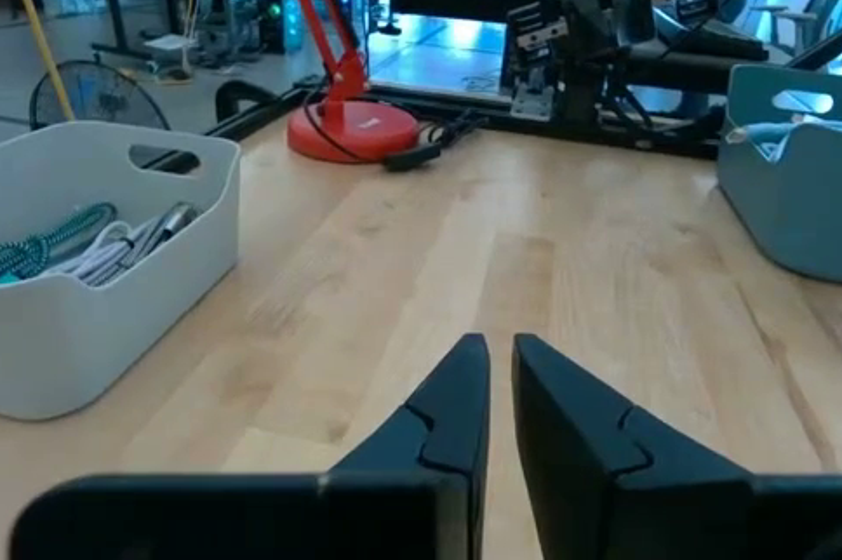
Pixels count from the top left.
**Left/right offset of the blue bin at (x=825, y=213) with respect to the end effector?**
282 mm right

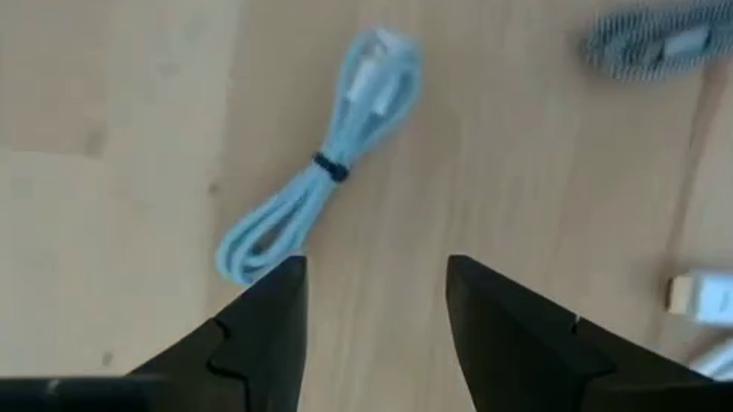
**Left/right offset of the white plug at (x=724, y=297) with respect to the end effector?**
145 mm right

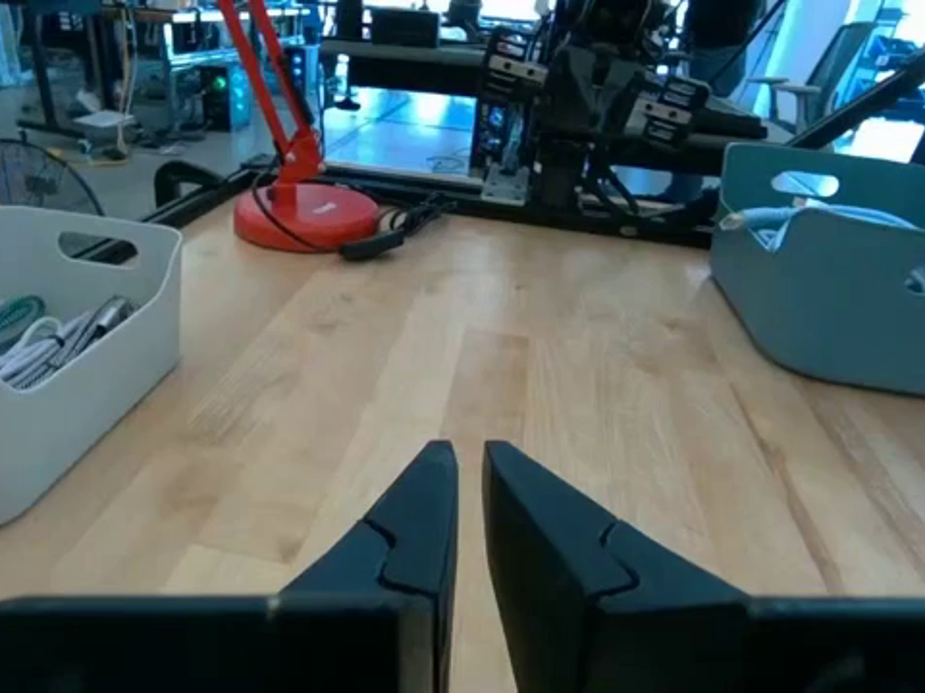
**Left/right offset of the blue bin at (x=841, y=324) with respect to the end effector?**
292 mm right

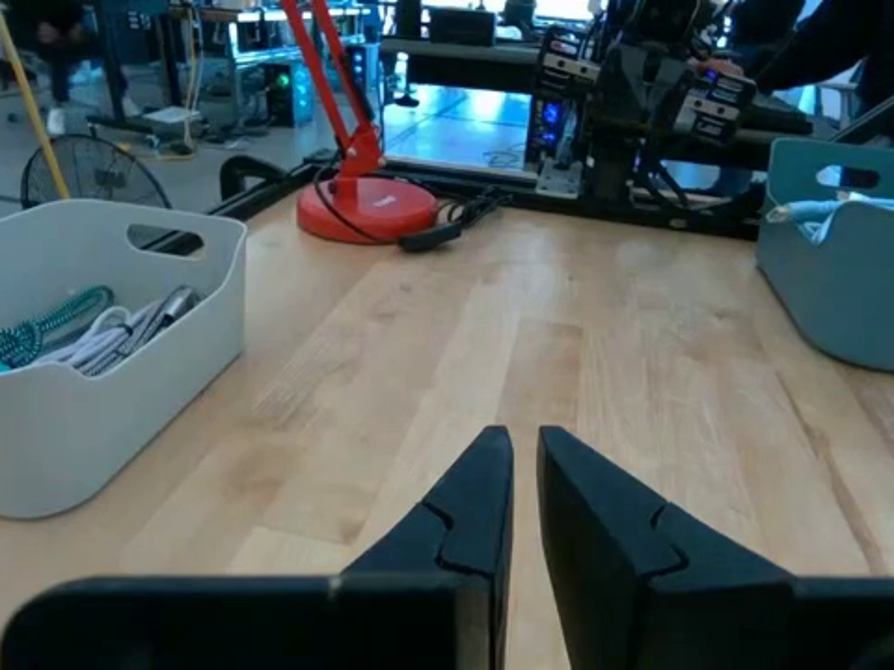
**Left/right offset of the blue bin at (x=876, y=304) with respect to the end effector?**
286 mm right

